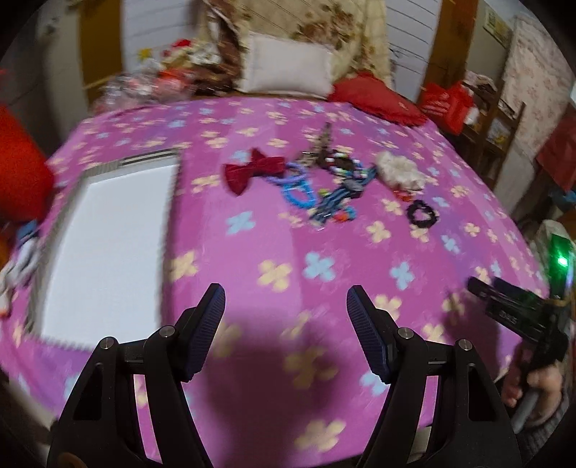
Operator: Range to the point at (276, 183) in inches? Just the number.
Robot: 13.6
Operator: What depth does the camera see the point at (472, 235) at in inches? Just the number.
Robot: 13.2
Operator: Who's farther from the camera here, the point at (239, 239) or the point at (379, 175)?
Robot: point at (379, 175)
Operator: Distance of the point at (433, 107) from the lens in inches? Just the number.
Robot: 38.3
Operator: Measured from the camera, is the point at (142, 298) farther than the point at (384, 320)? True or false?
Robot: True
Operator: In three-dimensional space, how far apart are the point at (379, 175) and the point at (239, 239) in inches? Just the number.
Robot: 12.2
